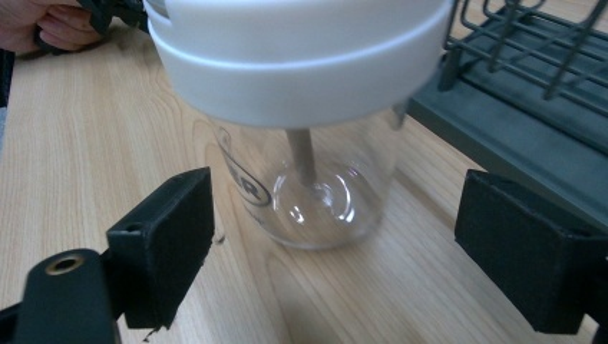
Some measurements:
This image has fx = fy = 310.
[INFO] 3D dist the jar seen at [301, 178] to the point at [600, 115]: 16 cm
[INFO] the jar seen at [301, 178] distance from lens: 11 cm
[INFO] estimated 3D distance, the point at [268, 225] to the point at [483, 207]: 8 cm
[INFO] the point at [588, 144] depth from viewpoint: 15 cm
